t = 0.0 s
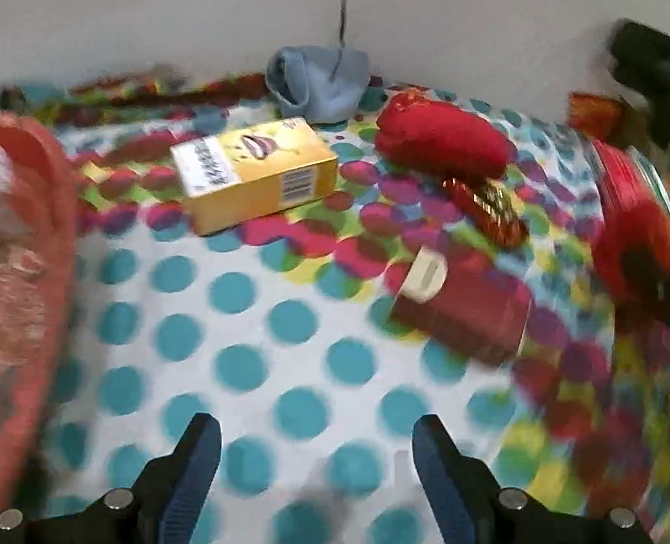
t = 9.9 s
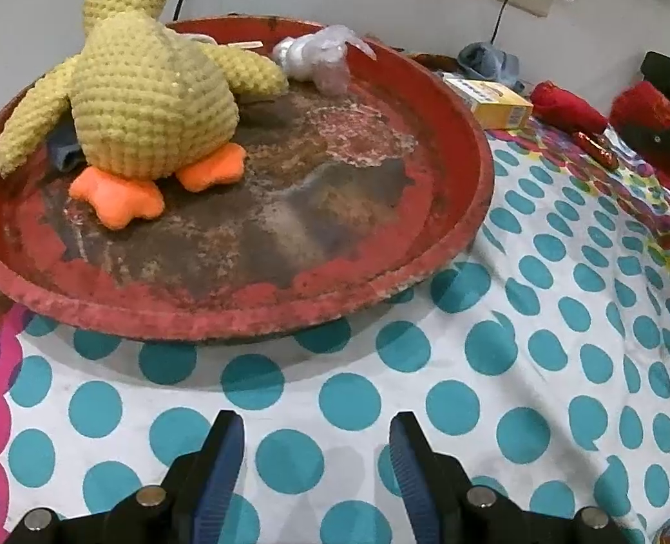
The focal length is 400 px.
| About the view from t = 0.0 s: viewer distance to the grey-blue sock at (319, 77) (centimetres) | 26.0 |
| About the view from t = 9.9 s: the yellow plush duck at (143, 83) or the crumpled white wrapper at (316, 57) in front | yellow plush duck |
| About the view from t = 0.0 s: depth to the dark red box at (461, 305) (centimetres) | 17.1 |
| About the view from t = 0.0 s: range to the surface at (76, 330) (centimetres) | 16.9 |
